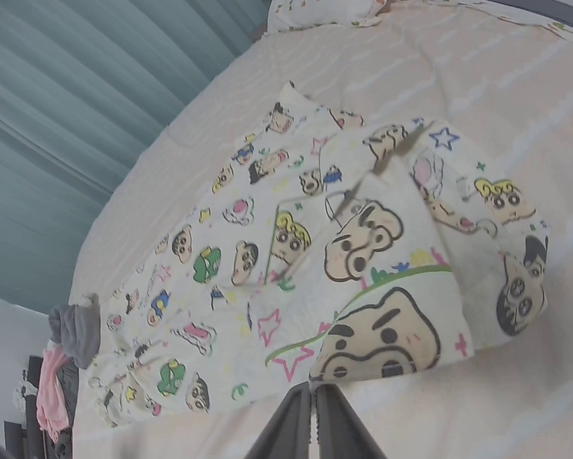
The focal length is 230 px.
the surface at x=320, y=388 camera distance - 72 millimetres
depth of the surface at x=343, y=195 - 203 millimetres
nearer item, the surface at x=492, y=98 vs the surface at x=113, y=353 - The surface at x=492, y=98
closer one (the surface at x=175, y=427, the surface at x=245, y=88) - The surface at x=175, y=427
